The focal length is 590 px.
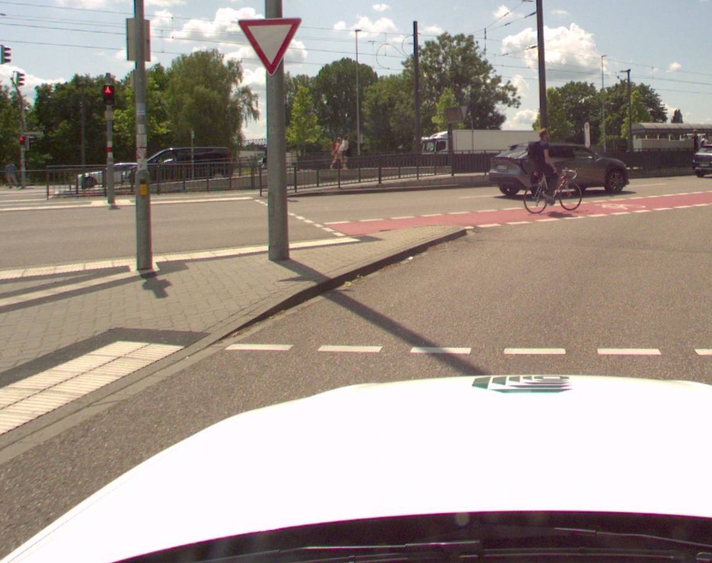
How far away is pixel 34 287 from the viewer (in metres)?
8.03

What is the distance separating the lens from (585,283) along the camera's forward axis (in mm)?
6424

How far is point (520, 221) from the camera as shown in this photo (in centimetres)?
1174

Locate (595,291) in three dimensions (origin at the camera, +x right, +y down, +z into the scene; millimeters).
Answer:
(2518, 161, 6090)

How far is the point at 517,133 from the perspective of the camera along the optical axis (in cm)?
4870

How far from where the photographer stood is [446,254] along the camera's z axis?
28.5ft

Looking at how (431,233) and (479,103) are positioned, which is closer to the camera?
(431,233)

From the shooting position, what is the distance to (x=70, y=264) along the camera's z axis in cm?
949

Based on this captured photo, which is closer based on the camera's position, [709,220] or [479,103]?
[709,220]

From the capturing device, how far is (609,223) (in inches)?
429

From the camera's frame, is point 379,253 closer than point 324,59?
No

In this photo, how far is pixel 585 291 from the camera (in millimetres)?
6106

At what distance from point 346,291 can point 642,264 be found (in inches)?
147

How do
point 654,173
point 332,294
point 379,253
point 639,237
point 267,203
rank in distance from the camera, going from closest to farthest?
point 332,294 < point 379,253 < point 639,237 < point 267,203 < point 654,173

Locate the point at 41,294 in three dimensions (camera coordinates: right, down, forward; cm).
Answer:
(-323, 3, 767)

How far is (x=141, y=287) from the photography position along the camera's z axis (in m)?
7.59

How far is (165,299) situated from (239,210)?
9407 mm

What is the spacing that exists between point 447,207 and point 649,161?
15.4 m

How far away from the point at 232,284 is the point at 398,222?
5083mm

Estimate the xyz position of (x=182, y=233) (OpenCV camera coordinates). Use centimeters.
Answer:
(-297, -93, 1194)

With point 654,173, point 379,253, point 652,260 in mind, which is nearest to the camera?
point 652,260

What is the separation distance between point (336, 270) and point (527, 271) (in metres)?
2.42

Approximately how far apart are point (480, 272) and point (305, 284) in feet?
6.72
